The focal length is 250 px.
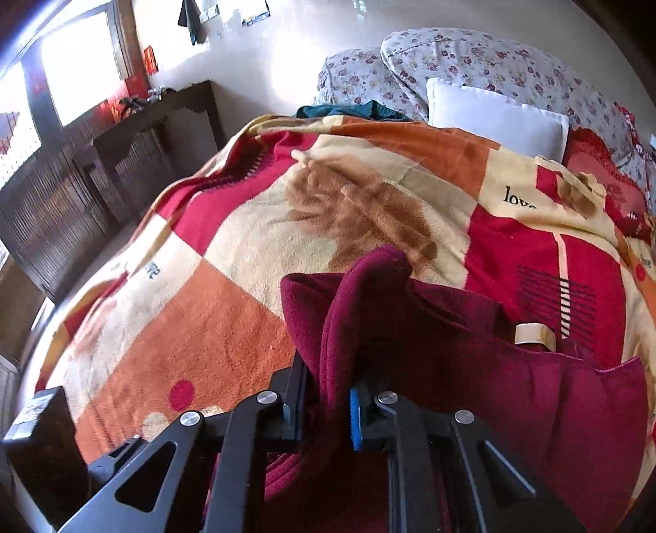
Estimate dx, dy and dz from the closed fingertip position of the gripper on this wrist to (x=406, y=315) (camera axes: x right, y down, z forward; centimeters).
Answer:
(4.4, -1.9, 0.2)

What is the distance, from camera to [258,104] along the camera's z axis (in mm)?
1134

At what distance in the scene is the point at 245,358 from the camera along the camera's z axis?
0.654ft

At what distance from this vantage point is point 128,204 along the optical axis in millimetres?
1032

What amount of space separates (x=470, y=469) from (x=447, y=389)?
91 mm

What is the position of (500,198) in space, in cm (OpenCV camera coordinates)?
(24.4, -11.6, 27.0)

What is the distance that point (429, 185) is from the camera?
0.890ft

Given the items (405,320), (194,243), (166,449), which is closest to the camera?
(166,449)

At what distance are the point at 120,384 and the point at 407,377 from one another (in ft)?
0.925

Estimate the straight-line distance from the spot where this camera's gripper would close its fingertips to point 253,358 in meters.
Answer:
0.095

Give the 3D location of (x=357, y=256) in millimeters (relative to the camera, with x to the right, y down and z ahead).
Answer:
(28, -22, 211)

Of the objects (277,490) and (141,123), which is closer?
(277,490)

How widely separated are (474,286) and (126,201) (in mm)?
1523

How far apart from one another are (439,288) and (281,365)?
0.133 meters

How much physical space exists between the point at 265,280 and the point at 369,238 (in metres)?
0.102

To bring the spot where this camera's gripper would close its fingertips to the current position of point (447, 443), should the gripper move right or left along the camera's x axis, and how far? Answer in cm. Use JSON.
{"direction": "right", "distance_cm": 3.8}

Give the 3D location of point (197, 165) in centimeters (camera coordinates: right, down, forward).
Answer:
(-102.6, -95.7, 170.8)

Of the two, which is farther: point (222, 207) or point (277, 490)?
point (222, 207)

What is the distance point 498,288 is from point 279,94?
4.457 ft

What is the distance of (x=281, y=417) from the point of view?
0.070m

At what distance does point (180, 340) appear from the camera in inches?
8.50

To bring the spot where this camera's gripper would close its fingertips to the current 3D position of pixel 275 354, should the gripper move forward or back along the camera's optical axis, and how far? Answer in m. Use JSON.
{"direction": "forward", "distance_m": 0.064}

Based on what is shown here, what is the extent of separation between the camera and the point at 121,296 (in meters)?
0.247

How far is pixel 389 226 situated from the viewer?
0.235 meters

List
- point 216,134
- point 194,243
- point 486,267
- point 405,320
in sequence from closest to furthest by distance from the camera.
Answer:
1. point 405,320
2. point 486,267
3. point 194,243
4. point 216,134

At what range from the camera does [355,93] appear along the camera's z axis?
23.81 inches

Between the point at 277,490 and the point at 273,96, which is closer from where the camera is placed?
the point at 277,490
